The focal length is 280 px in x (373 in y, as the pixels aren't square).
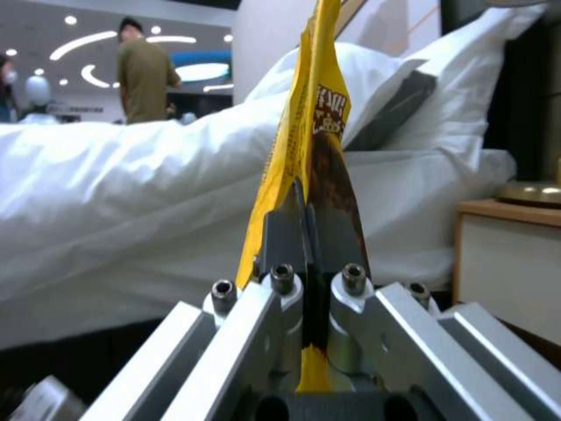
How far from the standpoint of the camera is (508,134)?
745 mm

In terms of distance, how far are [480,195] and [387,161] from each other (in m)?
0.251

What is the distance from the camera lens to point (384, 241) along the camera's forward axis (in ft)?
1.893

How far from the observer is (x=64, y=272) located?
0.382m

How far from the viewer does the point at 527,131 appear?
72.5 cm

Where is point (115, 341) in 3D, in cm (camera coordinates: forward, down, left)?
(47.1, 16.4, 27.7)

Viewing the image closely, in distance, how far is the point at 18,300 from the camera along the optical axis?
37.2cm

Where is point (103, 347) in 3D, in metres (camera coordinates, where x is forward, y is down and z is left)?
(0.467, 0.170, 0.295)

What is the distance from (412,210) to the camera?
0.595m

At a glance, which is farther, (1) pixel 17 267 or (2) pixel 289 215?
(1) pixel 17 267

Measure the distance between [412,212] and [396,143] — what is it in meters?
0.189

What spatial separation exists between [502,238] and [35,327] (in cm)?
78.3

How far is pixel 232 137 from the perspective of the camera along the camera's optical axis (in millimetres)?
460

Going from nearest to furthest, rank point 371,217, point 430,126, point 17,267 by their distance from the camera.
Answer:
point 17,267 < point 371,217 < point 430,126

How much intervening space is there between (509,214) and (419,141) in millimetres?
242

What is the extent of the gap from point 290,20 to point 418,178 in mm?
1976

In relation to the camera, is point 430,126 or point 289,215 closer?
point 289,215

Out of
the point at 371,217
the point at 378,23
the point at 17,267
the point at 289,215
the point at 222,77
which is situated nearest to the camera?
the point at 289,215

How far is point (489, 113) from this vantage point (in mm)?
758

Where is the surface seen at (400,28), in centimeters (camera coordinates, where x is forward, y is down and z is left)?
(104.6, -50.6, -44.0)

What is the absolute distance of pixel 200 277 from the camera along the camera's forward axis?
0.466 metres

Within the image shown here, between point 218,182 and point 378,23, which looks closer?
point 218,182

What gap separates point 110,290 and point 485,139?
91.6 centimetres
